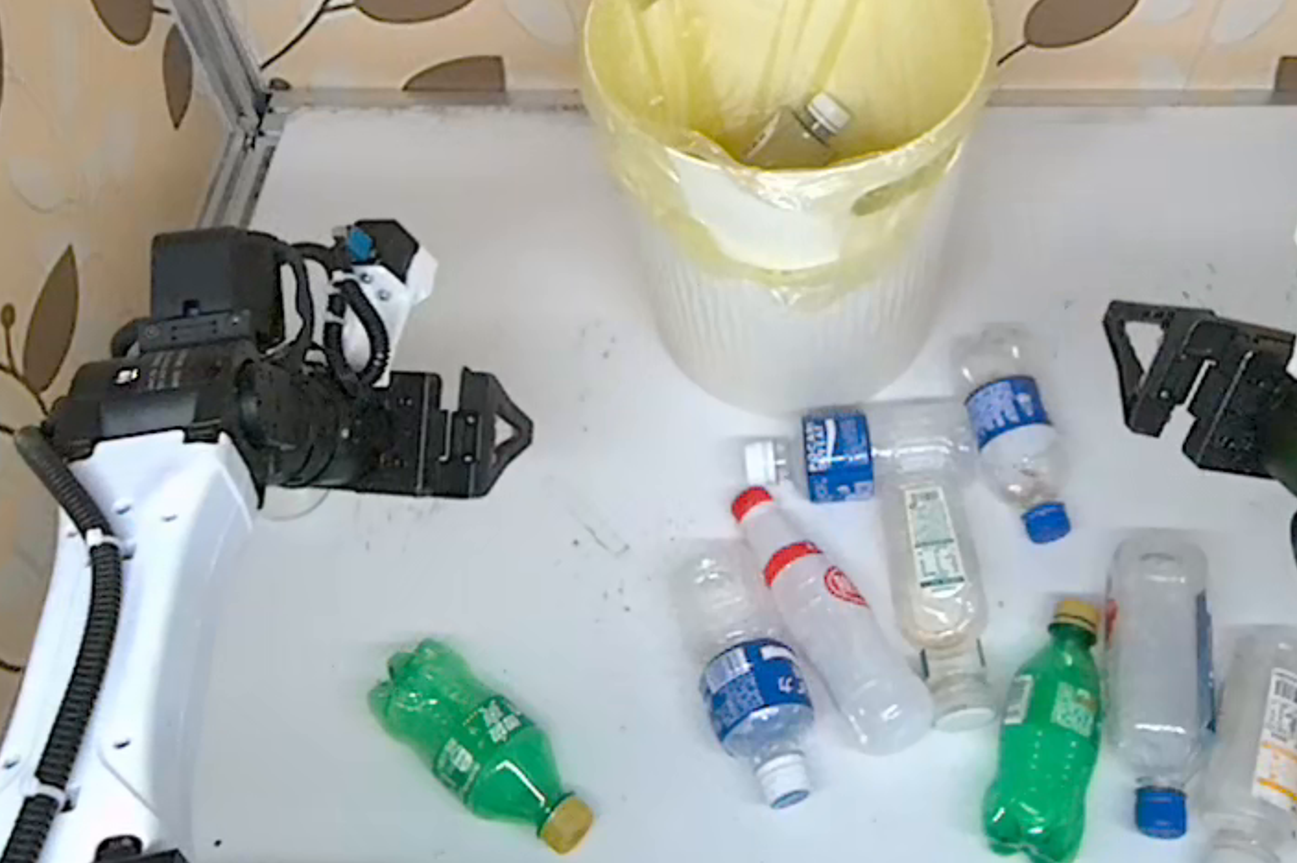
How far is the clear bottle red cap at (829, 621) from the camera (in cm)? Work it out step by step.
Edges: (758, 485), (900, 757)
Physical span ≈ 20.7 cm
Apparent span = √((900 - 758)² + (757 - 485)²) = 307 px
Focal length ≈ 1360 px
Distance = focal length × physical span / apparent span = 1360 × 20.7 / 307 = 91.7 cm
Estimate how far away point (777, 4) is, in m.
1.000
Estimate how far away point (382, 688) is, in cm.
85.2
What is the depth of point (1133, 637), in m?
0.877
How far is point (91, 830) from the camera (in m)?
0.416
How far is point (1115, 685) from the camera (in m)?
0.860
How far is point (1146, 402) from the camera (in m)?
0.635
